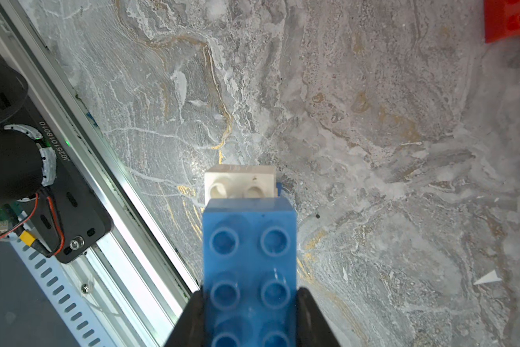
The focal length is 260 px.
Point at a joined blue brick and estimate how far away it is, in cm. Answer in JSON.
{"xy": [247, 227], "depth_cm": 8.5}
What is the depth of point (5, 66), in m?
0.25
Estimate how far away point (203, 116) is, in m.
0.23
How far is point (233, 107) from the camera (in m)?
0.23
